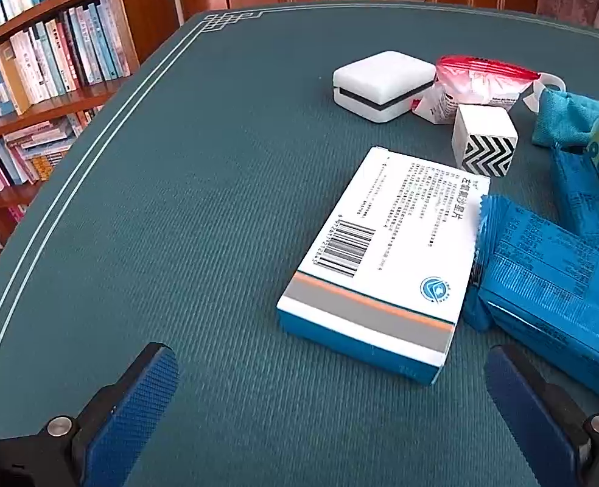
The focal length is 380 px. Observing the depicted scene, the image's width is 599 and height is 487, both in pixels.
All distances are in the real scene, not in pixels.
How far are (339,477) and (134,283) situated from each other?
130mm

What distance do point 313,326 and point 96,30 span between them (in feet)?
2.785

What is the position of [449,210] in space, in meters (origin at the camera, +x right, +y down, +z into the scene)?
(0.064, -0.014, 0.152)

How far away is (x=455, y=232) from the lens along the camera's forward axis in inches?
5.70

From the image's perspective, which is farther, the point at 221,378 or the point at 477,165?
the point at 477,165

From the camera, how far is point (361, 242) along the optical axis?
147 millimetres

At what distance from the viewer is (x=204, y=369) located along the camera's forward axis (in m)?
0.144

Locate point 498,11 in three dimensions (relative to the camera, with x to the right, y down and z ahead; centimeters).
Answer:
(26.5, -32.0, 39.0)

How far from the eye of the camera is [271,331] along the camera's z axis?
0.152 meters

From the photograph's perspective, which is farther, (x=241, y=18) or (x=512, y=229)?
(x=241, y=18)

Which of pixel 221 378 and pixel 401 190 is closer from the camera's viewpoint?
pixel 221 378

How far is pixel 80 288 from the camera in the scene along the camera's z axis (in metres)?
0.177

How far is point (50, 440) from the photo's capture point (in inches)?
2.41

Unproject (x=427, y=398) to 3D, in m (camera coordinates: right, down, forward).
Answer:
(0.046, 0.058, 0.125)

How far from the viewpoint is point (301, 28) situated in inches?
14.50

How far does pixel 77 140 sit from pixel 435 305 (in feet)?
0.992

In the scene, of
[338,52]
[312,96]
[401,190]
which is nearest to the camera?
[401,190]

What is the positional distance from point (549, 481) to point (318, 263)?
0.109 metres

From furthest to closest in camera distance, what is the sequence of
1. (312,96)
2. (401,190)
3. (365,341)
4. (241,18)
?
(241,18)
(312,96)
(401,190)
(365,341)

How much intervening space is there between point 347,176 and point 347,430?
13.4 cm

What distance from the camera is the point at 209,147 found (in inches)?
9.46

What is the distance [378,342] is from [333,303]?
0.072 ft

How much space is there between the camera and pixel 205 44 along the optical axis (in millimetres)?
372
